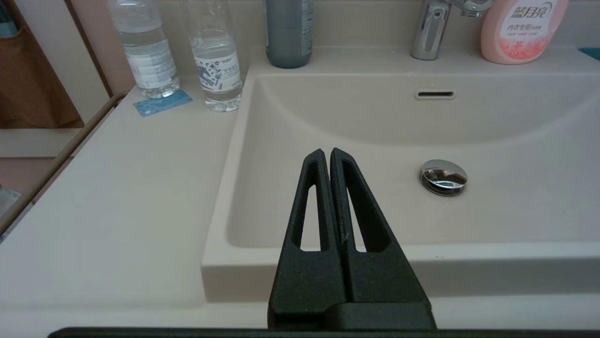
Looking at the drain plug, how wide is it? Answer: 6.4 cm.
